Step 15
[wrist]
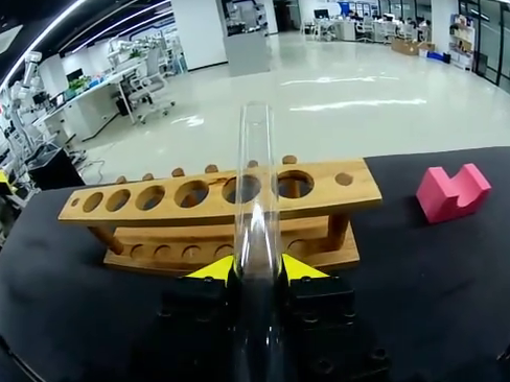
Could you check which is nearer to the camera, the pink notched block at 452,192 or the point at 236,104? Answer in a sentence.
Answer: Between the pink notched block at 452,192 and the point at 236,104, the lens is nearest to the pink notched block at 452,192.
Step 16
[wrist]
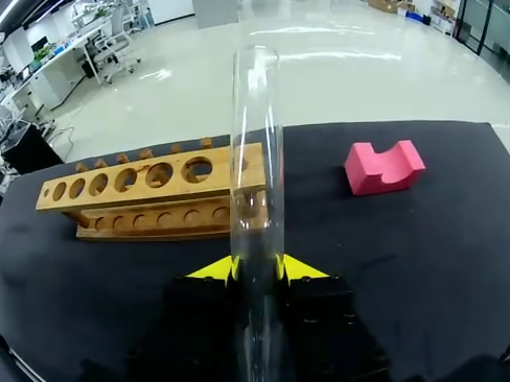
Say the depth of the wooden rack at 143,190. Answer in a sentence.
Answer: The wooden rack at 143,190 has a depth from the camera of 0.5 ft.
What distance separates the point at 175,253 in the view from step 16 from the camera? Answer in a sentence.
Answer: From the lens, the point at 175,253 in the view from step 16 is about 0.7 ft away.
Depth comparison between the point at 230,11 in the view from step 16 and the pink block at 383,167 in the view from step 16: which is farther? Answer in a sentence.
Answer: Given the point at 230,11 in the view from step 16 and the pink block at 383,167 in the view from step 16, the farther one from the lens is the point at 230,11 in the view from step 16.
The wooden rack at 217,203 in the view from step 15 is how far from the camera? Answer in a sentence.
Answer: The wooden rack at 217,203 in the view from step 15 is at a depth of 0.4 ft.
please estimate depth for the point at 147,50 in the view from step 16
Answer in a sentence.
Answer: The estimated depth of the point at 147,50 in the view from step 16 from the camera is 8.5 ft.
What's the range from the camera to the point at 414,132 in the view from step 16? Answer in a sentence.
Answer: The depth of the point at 414,132 in the view from step 16 is 0.8 ft.
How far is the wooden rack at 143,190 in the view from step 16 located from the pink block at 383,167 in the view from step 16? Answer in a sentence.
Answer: A string stretched from the wooden rack at 143,190 in the view from step 16 to the pink block at 383,167 in the view from step 16 would measure 0.7 ft.
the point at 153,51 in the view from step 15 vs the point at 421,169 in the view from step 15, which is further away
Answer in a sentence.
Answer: Of the point at 153,51 in the view from step 15 and the point at 421,169 in the view from step 15, the one sitting further away is the point at 153,51 in the view from step 15.
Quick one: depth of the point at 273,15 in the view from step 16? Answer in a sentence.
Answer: The point at 273,15 in the view from step 16 lies at roughly 9.3 ft from the camera.
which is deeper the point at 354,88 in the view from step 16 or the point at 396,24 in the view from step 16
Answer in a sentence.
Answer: Ranking the point at 354,88 in the view from step 16 and the point at 396,24 in the view from step 16 by depth, the farther comes out as the point at 396,24 in the view from step 16.
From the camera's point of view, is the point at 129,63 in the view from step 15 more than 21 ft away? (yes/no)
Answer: No.
